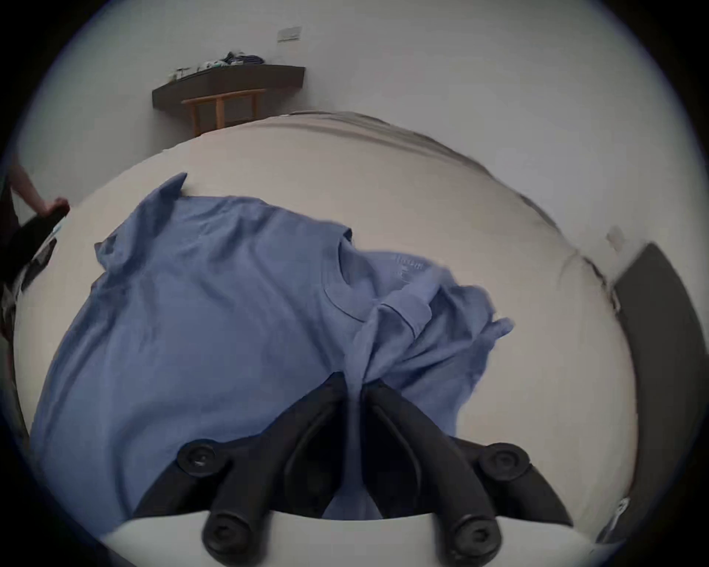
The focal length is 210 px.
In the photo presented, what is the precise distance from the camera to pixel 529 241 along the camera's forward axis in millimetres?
415

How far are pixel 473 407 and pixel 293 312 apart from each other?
17.9 cm

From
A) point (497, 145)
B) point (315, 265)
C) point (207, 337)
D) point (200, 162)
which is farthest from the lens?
point (497, 145)

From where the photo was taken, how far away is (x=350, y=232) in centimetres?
23.0

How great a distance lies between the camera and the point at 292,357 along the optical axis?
0.477 feet

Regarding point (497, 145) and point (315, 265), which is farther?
point (497, 145)

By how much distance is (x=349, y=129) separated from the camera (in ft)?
1.815

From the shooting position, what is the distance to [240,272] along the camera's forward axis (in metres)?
0.173

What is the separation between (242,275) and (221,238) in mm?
55

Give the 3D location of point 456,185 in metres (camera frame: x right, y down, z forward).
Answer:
(0.265, -0.257, 0.466)

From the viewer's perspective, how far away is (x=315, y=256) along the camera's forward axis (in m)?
0.195

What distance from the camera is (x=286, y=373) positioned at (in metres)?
0.139

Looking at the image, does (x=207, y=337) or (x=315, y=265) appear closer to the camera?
(x=207, y=337)

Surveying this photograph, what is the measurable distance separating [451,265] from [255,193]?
27.4cm

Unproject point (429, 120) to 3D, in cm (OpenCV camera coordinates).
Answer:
(36.2, -79.5, 77.0)

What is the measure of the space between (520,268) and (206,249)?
1.566ft

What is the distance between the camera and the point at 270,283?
0.172m

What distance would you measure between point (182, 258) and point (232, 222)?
0.067 m

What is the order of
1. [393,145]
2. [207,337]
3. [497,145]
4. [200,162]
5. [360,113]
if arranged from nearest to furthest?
[207,337] → [200,162] → [393,145] → [497,145] → [360,113]

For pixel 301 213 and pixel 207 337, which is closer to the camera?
pixel 207 337

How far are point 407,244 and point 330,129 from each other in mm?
506

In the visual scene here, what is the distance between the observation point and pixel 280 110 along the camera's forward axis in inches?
40.19

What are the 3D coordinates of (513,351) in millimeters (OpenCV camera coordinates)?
(187, 80, 194)
